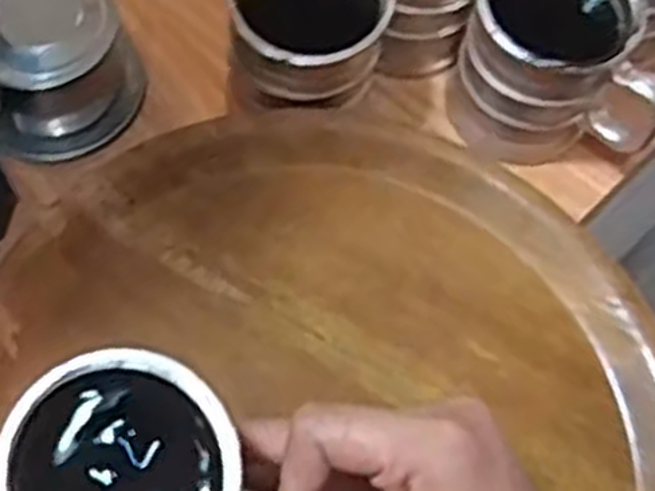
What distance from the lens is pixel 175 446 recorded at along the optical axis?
319 millimetres

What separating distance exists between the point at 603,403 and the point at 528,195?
0.312ft

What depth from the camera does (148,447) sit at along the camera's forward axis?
0.318 metres

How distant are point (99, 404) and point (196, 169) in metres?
0.153

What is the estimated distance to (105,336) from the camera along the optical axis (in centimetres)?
41.9

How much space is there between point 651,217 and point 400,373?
133.2cm

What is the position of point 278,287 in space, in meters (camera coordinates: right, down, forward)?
(-0.021, 0.018, 0.439)

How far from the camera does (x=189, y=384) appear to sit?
12.84 inches

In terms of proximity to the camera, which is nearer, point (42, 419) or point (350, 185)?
point (42, 419)

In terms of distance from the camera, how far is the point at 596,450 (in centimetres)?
43.4

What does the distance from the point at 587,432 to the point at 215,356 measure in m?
0.157

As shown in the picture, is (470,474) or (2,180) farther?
(2,180)

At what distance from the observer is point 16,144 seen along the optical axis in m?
0.504

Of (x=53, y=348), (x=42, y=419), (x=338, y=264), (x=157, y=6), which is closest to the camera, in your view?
(x=42, y=419)

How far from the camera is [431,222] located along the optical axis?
467mm

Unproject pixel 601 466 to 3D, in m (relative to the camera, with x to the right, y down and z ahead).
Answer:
(0.111, 0.089, 0.431)

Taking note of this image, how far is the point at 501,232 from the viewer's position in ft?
1.527

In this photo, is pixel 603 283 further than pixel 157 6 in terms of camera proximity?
No

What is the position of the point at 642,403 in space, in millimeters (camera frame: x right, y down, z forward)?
(130, 65, 441)

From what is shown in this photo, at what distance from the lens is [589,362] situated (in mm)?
449

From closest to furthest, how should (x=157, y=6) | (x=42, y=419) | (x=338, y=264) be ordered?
1. (x=42, y=419)
2. (x=338, y=264)
3. (x=157, y=6)

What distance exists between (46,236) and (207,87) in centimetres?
14.9

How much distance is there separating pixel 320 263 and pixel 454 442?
0.463ft
